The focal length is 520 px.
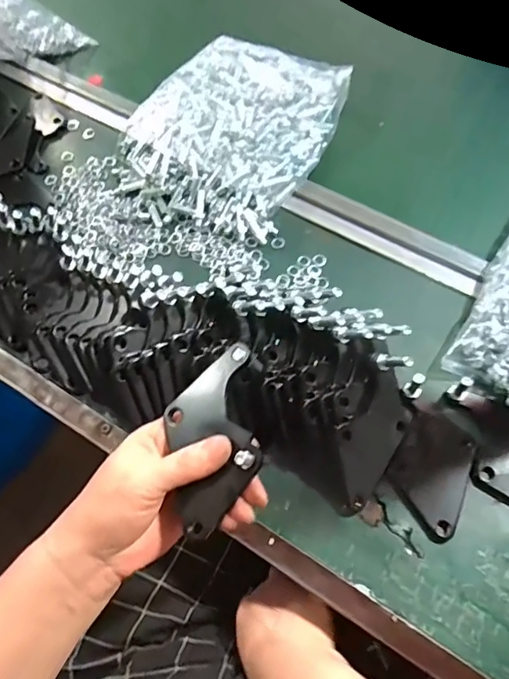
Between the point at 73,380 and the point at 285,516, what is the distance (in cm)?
21.2

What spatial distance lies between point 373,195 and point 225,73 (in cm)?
22.5

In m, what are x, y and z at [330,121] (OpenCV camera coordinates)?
(0.084, -0.241, 0.573)

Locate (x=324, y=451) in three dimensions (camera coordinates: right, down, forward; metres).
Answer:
(0.054, 0.085, 0.398)

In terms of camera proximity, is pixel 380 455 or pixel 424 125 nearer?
pixel 380 455

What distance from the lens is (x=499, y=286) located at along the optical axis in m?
0.442

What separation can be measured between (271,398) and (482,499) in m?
0.179

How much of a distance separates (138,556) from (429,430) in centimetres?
24.9

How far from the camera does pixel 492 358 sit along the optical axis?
430 millimetres

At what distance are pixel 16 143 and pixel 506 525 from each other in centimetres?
60.4

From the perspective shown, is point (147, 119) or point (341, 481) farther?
point (147, 119)

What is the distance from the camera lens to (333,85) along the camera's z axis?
0.565 meters

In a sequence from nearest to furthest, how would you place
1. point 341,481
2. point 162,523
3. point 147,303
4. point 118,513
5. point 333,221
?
point 118,513
point 162,523
point 341,481
point 147,303
point 333,221

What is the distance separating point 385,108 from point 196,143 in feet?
0.842

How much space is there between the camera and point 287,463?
415 mm

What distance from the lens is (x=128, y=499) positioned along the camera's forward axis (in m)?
0.296

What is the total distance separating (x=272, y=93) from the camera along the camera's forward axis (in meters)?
0.562

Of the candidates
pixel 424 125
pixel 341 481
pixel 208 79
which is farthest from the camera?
pixel 424 125

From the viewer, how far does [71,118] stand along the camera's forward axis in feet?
1.964

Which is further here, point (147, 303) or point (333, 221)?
point (333, 221)

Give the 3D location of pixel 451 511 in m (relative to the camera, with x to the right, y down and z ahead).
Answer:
(0.149, 0.130, 0.392)

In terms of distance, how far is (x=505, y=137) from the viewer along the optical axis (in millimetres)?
628

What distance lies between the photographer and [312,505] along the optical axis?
1.318 feet
